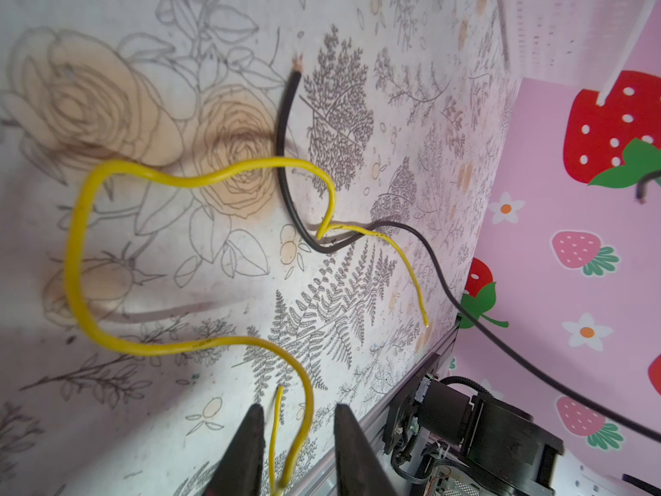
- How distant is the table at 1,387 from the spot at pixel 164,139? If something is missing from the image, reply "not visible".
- ~2.5 inches.
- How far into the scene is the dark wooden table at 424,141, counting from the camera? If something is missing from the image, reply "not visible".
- not visible
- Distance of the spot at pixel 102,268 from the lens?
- ~2.5 inches.
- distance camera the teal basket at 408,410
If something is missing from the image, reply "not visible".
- not visible
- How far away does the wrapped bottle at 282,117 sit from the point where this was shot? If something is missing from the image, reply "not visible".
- not visible
